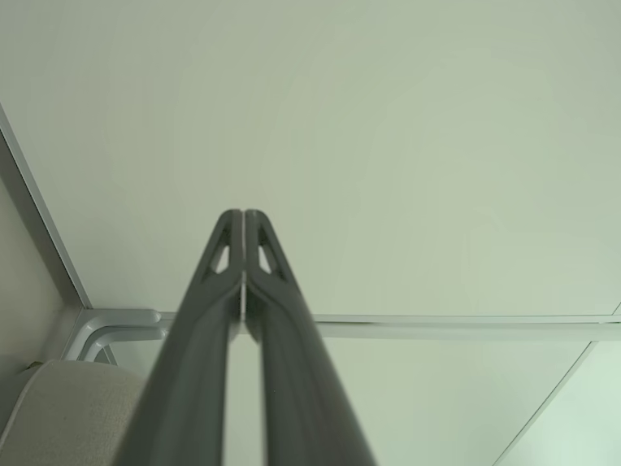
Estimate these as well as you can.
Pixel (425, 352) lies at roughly 98.9 cm from the camera.
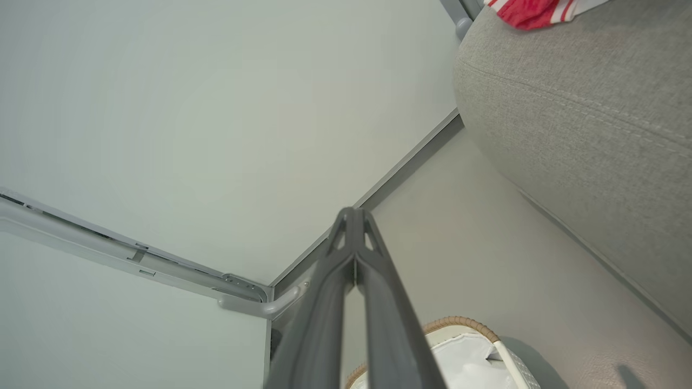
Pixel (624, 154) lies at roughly 16.4 cm from the camera.
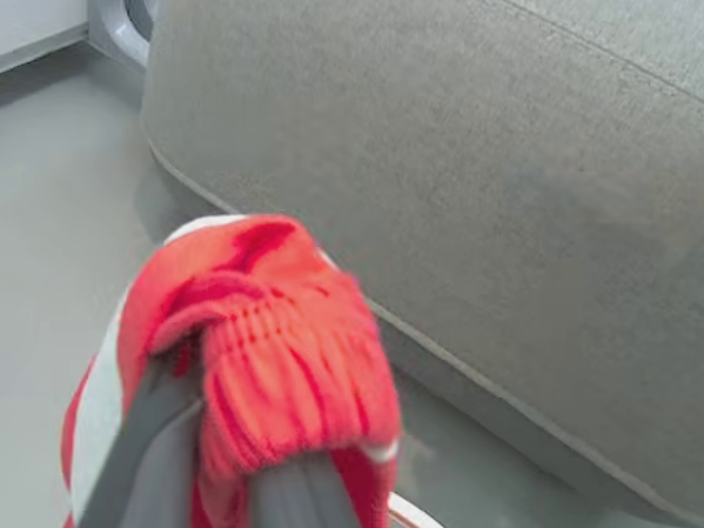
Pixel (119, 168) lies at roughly 60.2 cm from the camera.
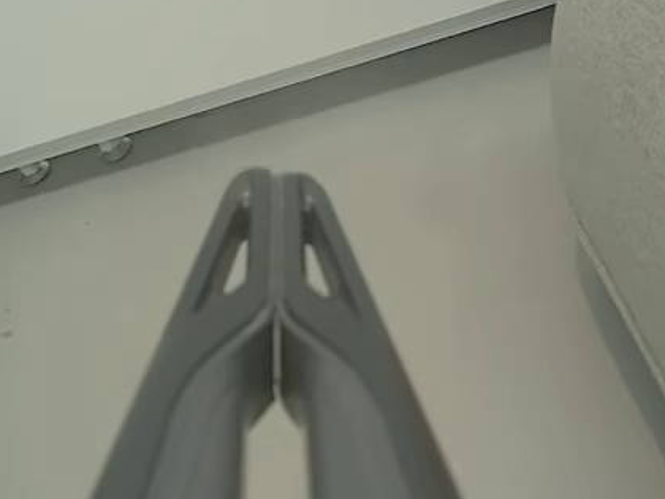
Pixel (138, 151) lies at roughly 84.6 cm from the camera.
